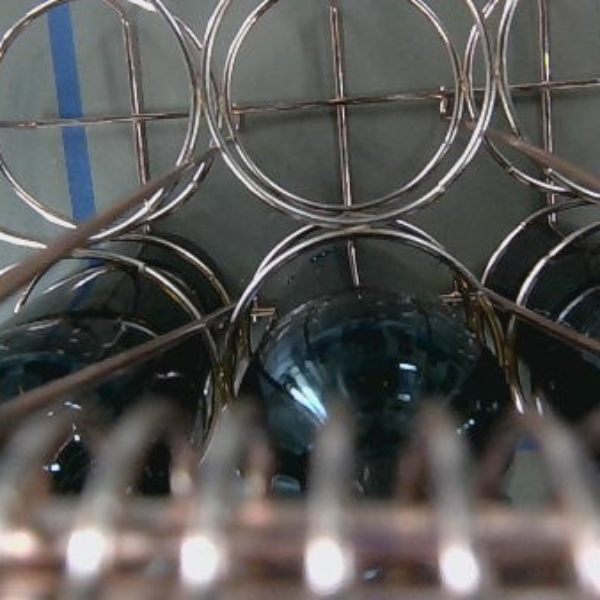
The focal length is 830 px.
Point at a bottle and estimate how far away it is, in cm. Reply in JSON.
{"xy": [382, 352], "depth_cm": 19.5}
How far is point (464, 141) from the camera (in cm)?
35.4
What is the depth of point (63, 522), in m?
0.117
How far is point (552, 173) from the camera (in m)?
0.349
